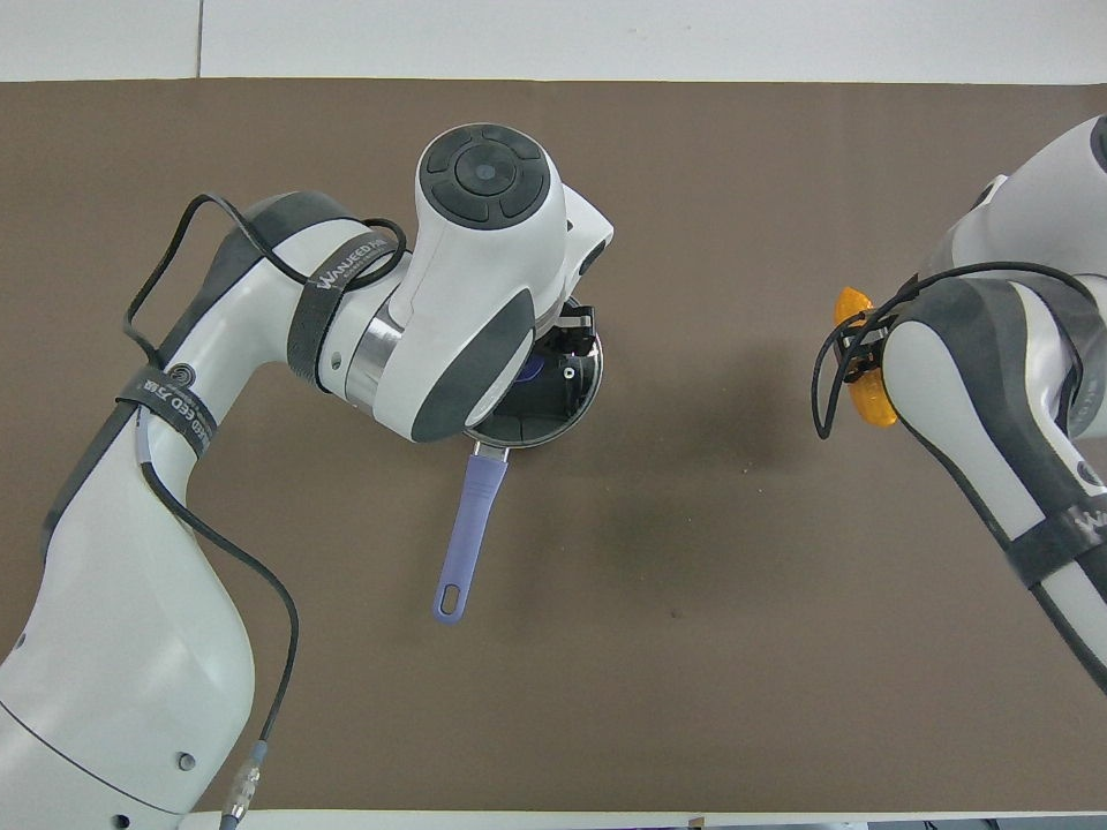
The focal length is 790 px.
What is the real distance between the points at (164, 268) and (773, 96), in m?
0.703
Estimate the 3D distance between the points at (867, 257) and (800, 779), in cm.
56.3
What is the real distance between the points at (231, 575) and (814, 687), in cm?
62.5
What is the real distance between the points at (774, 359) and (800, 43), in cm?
37.4
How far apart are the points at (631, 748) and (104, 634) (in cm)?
61.0
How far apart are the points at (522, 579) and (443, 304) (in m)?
0.483
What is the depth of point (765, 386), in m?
0.857
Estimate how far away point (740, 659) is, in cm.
83.4
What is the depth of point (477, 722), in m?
0.818
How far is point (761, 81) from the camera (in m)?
0.893
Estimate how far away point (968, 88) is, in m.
0.891
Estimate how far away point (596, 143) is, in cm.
88.6
